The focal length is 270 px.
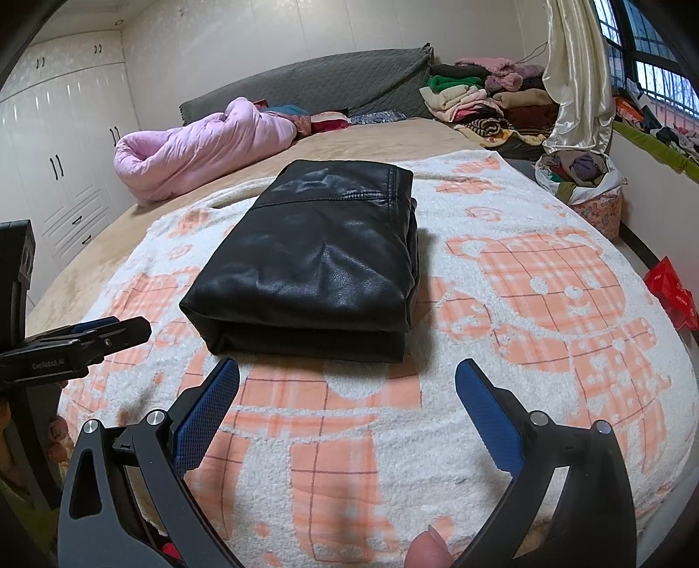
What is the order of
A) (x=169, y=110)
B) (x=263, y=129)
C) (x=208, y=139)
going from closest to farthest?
1. (x=208, y=139)
2. (x=263, y=129)
3. (x=169, y=110)

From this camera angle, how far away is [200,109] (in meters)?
1.72

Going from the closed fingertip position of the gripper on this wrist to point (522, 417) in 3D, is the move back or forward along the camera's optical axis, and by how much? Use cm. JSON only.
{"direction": "back", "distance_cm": 6.6}

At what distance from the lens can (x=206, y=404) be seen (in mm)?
80

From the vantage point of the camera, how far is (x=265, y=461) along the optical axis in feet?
0.55

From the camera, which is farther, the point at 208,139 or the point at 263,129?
the point at 263,129

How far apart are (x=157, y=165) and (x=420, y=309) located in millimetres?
1197

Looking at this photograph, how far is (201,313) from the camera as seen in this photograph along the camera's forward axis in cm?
21.3

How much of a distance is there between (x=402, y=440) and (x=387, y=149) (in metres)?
0.92

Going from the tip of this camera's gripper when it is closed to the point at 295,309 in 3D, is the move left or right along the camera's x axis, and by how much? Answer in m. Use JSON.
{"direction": "left", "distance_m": 0.039}

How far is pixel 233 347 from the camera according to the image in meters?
0.25

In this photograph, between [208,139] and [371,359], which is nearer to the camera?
[371,359]

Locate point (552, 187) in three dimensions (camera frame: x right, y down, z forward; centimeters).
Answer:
(106.8, -51.5, 102.0)

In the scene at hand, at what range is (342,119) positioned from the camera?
1.55 m

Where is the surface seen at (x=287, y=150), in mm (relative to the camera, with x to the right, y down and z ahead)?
(-298, -674, 1183)

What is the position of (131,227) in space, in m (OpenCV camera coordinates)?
(-0.893, -0.244, 0.825)

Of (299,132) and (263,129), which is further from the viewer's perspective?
(299,132)

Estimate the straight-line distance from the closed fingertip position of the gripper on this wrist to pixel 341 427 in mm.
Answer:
89

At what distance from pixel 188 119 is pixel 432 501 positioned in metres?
2.77

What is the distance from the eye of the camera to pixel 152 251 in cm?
51.7

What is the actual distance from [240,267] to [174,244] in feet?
1.44

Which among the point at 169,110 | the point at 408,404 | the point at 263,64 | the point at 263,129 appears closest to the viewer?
the point at 408,404

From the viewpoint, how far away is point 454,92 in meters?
1.21

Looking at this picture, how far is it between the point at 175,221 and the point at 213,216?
0.14 meters

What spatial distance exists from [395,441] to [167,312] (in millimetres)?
344

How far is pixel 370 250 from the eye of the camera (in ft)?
0.68

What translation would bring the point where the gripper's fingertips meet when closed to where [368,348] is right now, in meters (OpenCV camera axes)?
(0.016, 0.014, 0.086)
